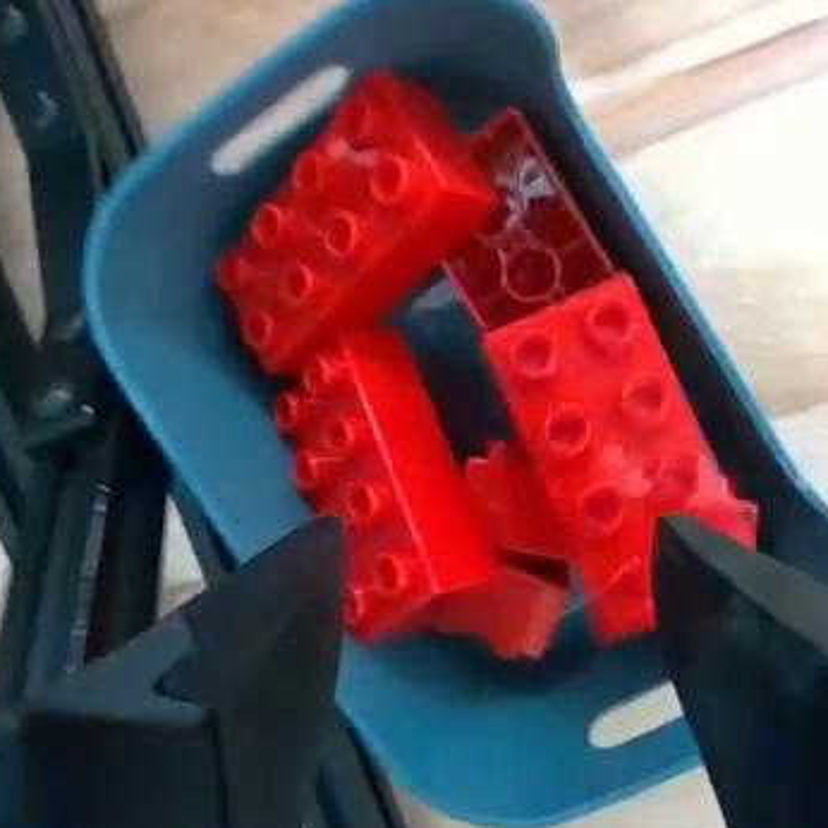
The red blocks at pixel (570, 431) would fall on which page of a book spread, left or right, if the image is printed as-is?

right

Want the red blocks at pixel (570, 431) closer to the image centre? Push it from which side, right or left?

right

